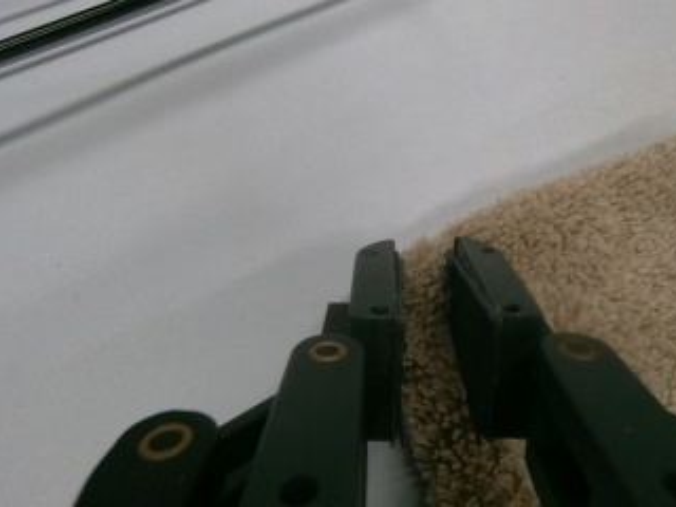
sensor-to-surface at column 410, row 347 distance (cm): 9.1
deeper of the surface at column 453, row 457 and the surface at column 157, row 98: surface at column 157, row 98
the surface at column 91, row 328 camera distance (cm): 11.0
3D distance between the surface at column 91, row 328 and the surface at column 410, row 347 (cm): 7.3
